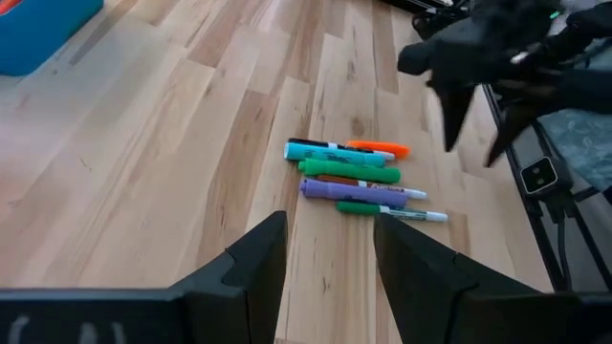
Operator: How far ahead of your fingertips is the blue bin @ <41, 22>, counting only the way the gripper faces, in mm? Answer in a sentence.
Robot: The fingertips would draw level with the blue bin @ <41, 22> after a forward move of 240 millimeters.
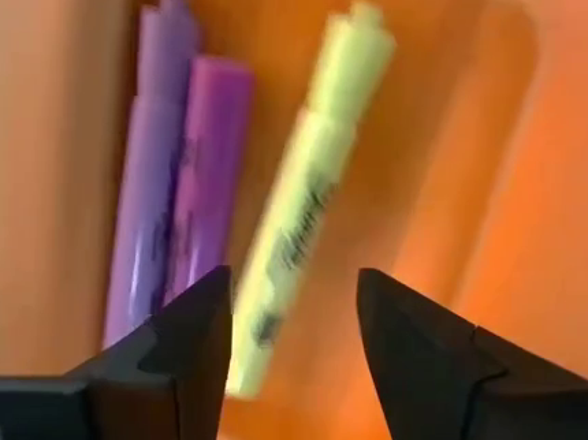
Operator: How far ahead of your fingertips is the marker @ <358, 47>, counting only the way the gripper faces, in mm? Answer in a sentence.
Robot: The fingertips would draw level with the marker @ <358, 47> after a forward move of 21 millimeters.
